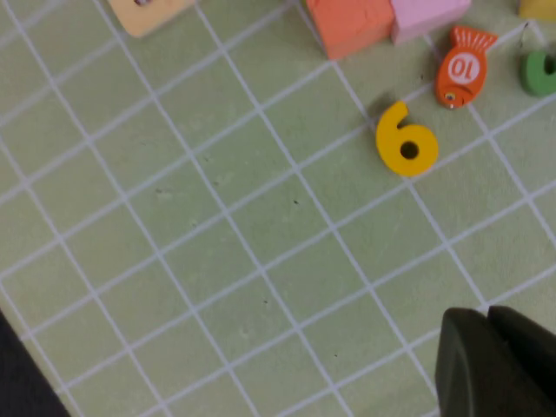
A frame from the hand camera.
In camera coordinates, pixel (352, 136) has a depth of 0.287 m.
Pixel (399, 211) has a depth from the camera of 0.286 m.
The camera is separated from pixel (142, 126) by 0.303 m.
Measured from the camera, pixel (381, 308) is 0.291 m away.
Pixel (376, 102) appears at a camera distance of 0.284 m.
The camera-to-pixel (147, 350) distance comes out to 0.311 m.
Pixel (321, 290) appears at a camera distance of 0.295 m.
